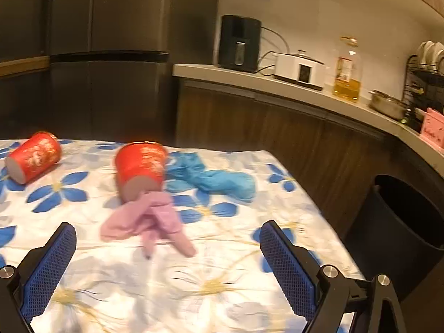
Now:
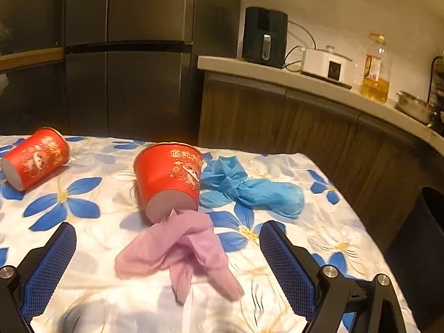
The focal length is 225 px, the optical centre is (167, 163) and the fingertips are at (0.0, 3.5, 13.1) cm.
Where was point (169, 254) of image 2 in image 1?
[140, 222]
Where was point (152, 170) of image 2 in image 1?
[126, 162]
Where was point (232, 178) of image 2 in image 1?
[193, 169]
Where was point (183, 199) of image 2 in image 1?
[150, 182]
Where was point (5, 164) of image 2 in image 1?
[10, 162]
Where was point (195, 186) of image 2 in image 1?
[160, 174]
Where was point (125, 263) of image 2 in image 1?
[107, 229]
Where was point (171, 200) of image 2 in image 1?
[141, 184]
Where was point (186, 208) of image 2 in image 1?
[153, 189]
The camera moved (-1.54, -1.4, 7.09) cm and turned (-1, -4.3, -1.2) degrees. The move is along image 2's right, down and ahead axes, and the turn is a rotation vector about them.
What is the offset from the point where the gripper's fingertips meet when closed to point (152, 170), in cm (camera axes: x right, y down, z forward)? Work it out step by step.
Same point in image 1: (126, 162)
Lens distortion: too large to triangulate
Depth by eye ≈ 23.1 cm
Right of the camera = (x - centre x) · depth / focal length = (152 - 167) · 23.1 / 225 = -1.5 cm
Down from the camera = (y - centre y) · depth / focal length = (170 - 163) · 23.1 / 225 = 0.7 cm
Offset = (right, down, depth) - fingertips = (-1.5, 0.7, 23.1) - (0.0, 3.5, 13.1) = (-1.5, -2.8, 10.0) cm
Between the fingers? no
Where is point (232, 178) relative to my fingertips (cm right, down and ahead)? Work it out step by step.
Same point in image 1: (193, 169)
Lens distortion: too large to triangulate
Depth by eye ≈ 27.1 cm
Right of the camera ≈ 8.1 cm
Down from the camera ≈ 1.9 cm
Offset = (right, down, depth) - fingertips = (8.1, 1.9, 27.1) - (0.0, 3.5, 13.1) = (8.1, -1.6, 14.0) cm
Between the fingers? no
